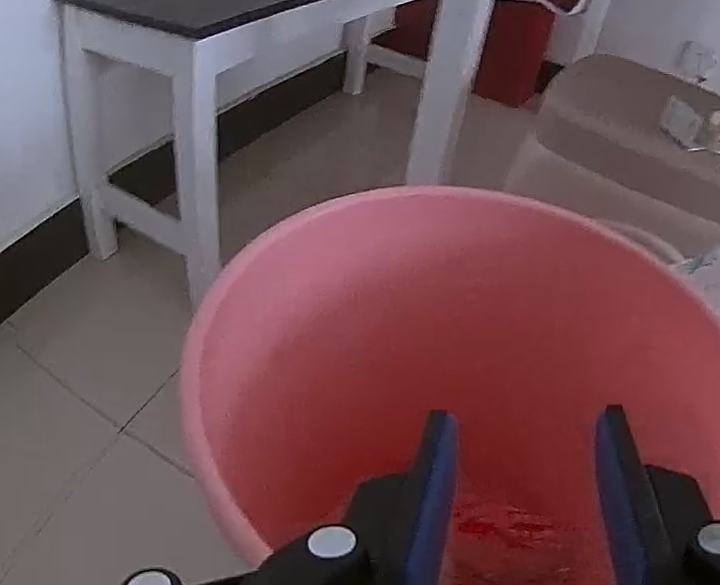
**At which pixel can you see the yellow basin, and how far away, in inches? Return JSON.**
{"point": null, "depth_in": null}

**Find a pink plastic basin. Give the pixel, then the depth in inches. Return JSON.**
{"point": [474, 313], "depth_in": 12}

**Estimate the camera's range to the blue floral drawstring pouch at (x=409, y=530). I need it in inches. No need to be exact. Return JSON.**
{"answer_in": null}

